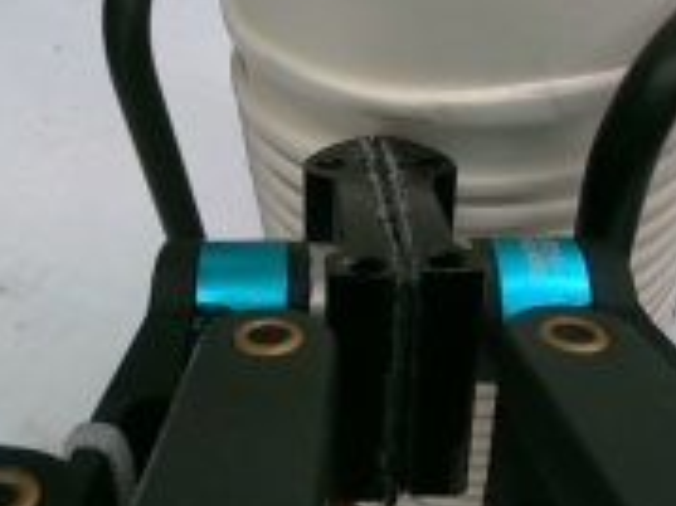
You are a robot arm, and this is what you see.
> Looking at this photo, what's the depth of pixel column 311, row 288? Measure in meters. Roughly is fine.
It's 0.09 meters away.
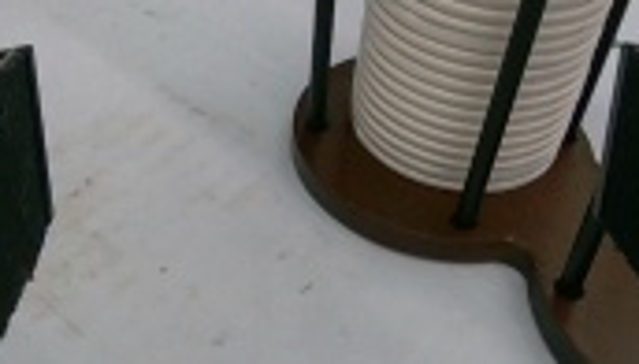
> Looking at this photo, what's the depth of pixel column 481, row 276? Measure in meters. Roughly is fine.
It's 0.26 meters away.
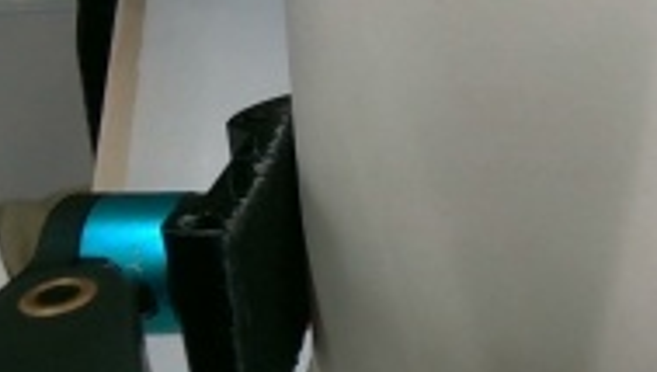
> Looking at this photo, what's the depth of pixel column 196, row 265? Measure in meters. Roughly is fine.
It's 0.08 meters away.
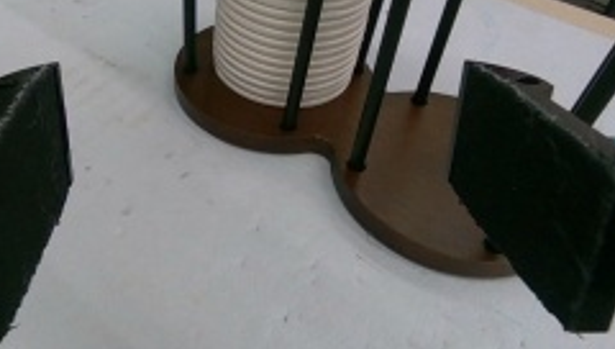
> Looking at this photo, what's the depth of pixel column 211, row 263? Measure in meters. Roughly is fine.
It's 0.22 meters away.
